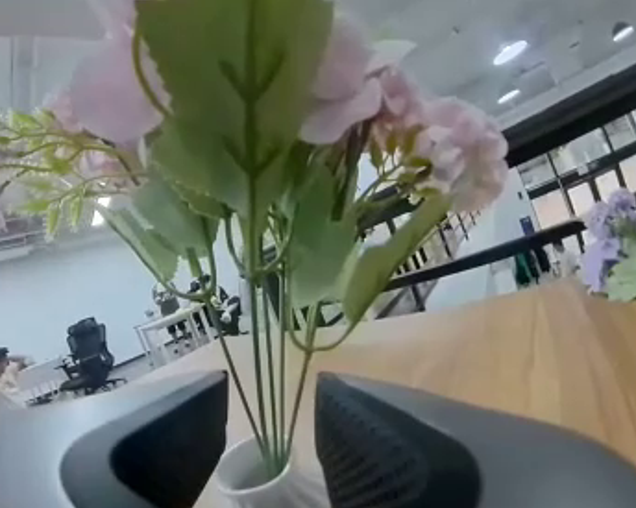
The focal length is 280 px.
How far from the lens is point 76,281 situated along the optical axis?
4.08m

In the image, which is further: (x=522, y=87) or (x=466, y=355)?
(x=522, y=87)

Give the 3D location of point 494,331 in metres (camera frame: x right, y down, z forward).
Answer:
(0.244, 0.108, 0.358)

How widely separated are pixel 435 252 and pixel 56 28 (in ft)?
11.11

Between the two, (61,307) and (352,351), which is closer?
(352,351)

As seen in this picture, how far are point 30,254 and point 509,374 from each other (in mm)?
6368

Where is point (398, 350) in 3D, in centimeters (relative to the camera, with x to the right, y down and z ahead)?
(13.0, 15.4, 43.9)

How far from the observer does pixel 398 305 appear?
5.739 ft

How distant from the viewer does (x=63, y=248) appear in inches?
157.48

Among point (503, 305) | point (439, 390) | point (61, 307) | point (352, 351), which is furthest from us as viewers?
point (61, 307)

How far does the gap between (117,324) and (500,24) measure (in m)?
8.97

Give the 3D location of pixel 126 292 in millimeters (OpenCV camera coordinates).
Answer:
(-3676, 814, 4648)

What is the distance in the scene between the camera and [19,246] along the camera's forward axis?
334.5 centimetres

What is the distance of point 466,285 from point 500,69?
4633 mm

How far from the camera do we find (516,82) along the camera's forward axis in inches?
167.95

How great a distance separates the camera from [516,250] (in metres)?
0.57

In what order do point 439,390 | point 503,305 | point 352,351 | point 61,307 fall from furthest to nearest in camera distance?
1. point 61,307
2. point 352,351
3. point 503,305
4. point 439,390

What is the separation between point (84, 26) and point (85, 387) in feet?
12.30

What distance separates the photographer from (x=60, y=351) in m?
3.66

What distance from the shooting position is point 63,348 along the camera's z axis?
371.7cm

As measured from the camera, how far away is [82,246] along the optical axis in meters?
4.24

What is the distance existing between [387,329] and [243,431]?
1.066 feet

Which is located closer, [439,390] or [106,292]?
[439,390]
